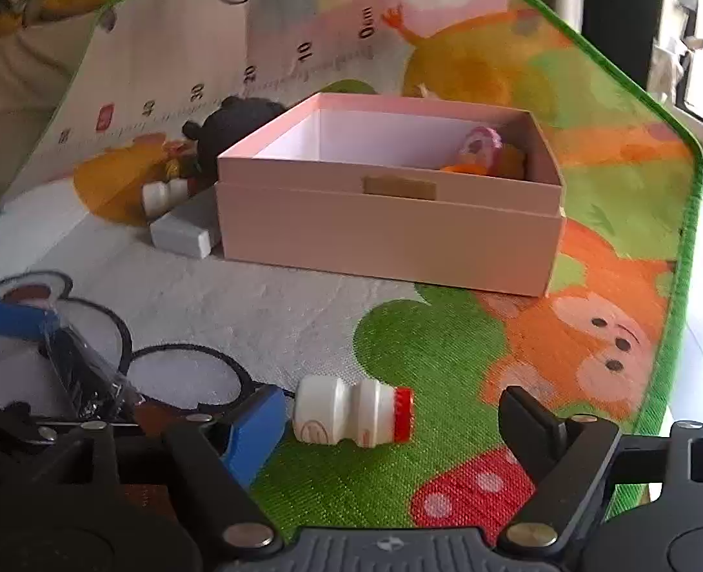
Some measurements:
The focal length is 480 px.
camera proximity the point at x=520, y=322 vs the point at x=697, y=124: the point at x=520, y=322
foreground pick, the point at x=349, y=263 vs the point at x=273, y=367: the point at x=273, y=367
depth of the point at x=336, y=561: 2.1 inches
the point at x=667, y=237 or the point at x=491, y=213 farther away: the point at x=667, y=237
3D dist the point at x=336, y=561 to the point at x=491, y=213: 8.4 inches
real distance the point at x=667, y=237 to the point at x=349, y=263: 9.9 inches
